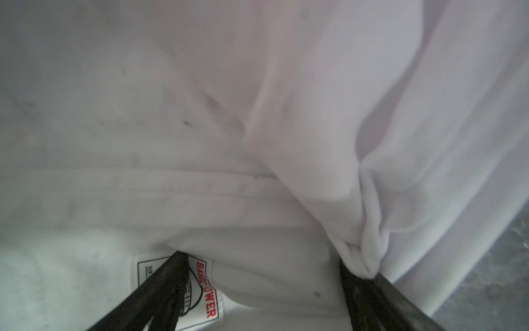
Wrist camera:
Would the gripper's fingertips need to travel 40 millimeters or less in a straight line to reach the cloth located at (x=164, y=104)? (yes/no)
Answer:
no
Is the small sewn label located at (x=202, y=311) located at a straight-line distance greater than 18 millimeters from the gripper's fingertips? (yes/no)
Answer:
yes
